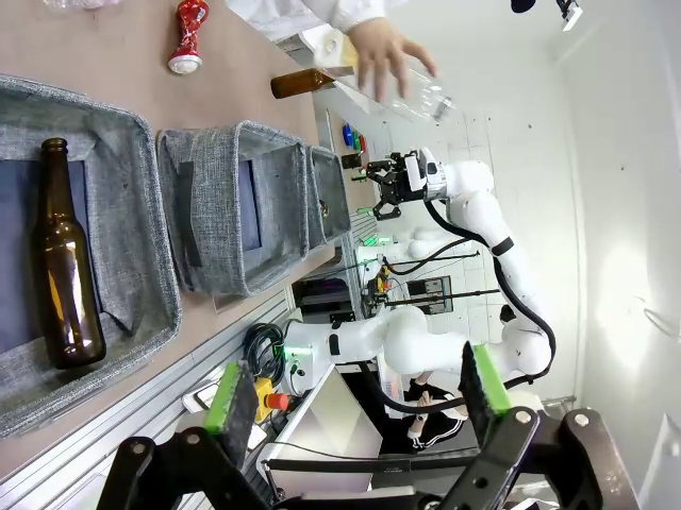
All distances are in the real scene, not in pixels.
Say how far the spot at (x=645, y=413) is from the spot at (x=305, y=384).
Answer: Close to 263.8 centimetres.
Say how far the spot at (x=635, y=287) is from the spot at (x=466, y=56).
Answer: Close to 239.4 centimetres.
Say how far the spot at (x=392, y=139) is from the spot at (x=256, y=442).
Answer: Close to 318.2 centimetres.
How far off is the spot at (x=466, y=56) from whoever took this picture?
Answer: 300.8 centimetres or so.
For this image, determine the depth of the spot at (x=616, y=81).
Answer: The depth is 190.7 centimetres.
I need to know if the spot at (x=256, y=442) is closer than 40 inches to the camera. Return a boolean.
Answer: true
